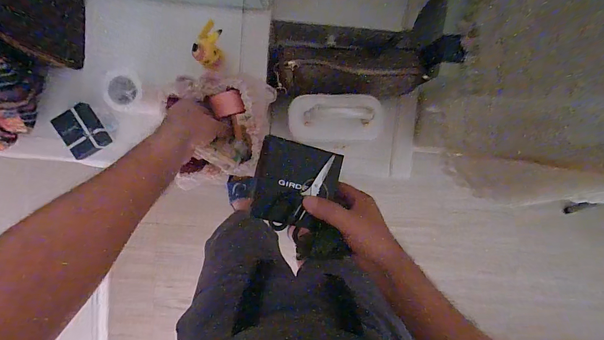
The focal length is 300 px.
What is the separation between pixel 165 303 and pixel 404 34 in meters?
1.543

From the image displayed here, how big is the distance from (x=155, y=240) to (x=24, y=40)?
3.762 feet

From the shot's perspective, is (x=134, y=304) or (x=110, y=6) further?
(x=134, y=304)

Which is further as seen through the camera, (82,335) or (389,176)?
(82,335)

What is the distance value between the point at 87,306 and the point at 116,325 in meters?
0.164

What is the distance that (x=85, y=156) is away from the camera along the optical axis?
21.42 inches

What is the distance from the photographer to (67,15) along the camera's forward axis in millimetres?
515

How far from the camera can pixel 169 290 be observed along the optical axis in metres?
1.474

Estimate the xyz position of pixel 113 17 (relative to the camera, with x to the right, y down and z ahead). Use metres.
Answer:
(-0.342, -0.278, 0.549)

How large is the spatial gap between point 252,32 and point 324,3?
0.155 meters

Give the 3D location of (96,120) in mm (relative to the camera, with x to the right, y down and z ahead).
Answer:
(-371, -90, 546)

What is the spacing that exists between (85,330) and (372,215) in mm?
1620

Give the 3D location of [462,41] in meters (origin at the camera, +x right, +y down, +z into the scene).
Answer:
(0.265, -0.212, 0.499)

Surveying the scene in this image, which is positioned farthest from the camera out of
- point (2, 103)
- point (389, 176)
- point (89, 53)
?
point (389, 176)

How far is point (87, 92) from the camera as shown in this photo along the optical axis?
1.790 feet

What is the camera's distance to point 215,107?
0.473m

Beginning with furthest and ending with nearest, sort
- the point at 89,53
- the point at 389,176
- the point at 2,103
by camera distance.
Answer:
the point at 389,176 > the point at 89,53 > the point at 2,103

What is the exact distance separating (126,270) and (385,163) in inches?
53.28

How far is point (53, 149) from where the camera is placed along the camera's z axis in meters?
0.555

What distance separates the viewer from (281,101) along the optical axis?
57.3cm

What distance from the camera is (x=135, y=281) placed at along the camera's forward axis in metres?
1.455

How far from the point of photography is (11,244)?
0.802 feet
